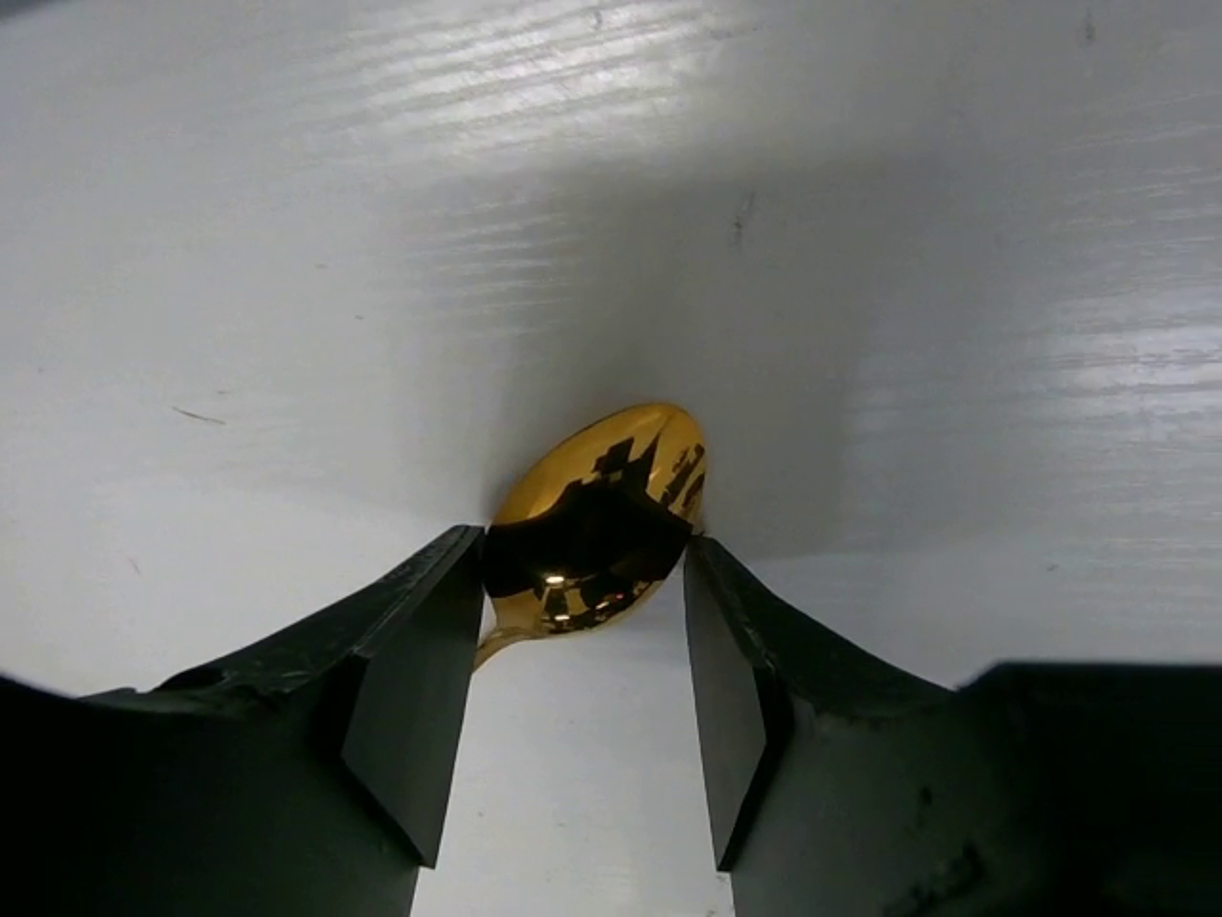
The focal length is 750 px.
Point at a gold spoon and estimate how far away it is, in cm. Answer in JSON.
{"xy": [592, 530], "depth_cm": 13.4}
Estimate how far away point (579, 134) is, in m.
0.113
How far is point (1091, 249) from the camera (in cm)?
10.8
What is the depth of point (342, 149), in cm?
12.1
